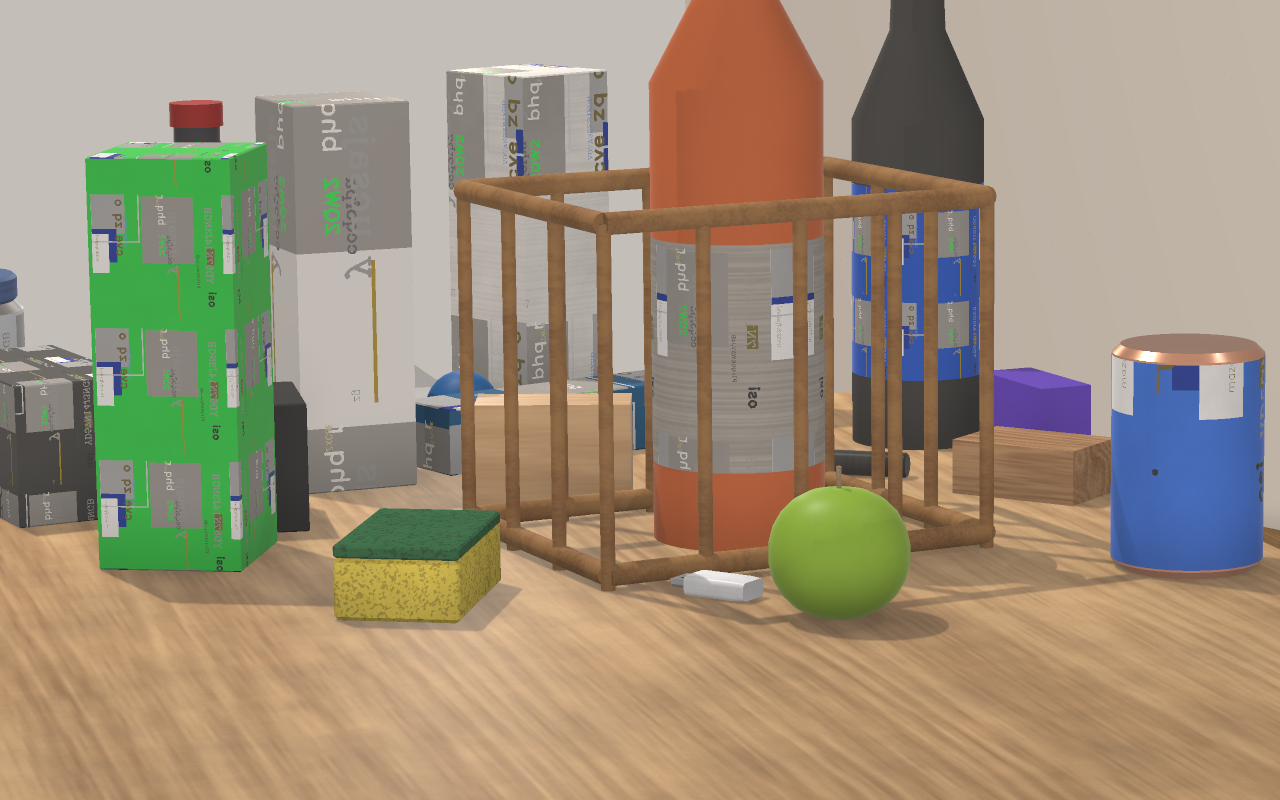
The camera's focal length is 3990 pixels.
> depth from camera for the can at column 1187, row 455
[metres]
1.91 m
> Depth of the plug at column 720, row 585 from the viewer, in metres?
1.89 m
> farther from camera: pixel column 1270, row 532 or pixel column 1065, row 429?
pixel column 1270, row 532
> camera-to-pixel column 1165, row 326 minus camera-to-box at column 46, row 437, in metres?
4.90 m
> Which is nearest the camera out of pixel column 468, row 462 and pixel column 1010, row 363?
pixel column 468, row 462
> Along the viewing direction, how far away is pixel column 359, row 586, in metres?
1.85 m
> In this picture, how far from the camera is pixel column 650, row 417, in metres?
2.10 m
